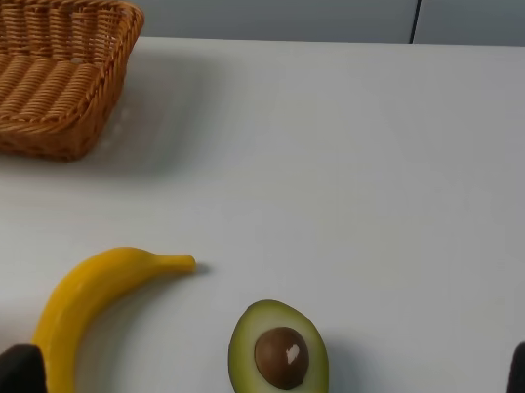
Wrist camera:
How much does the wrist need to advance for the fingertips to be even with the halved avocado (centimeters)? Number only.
19.1
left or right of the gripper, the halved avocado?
right
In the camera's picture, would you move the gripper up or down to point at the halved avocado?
down
